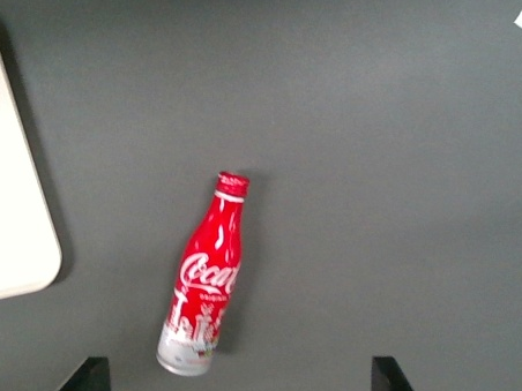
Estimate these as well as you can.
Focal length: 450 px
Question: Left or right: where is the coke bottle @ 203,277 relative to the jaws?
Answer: left

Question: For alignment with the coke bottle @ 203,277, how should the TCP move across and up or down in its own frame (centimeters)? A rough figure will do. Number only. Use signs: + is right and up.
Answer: (-4, -3)

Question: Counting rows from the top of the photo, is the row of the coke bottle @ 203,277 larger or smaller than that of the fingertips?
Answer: smaller

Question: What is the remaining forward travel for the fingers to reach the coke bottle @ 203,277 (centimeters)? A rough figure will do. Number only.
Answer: 23

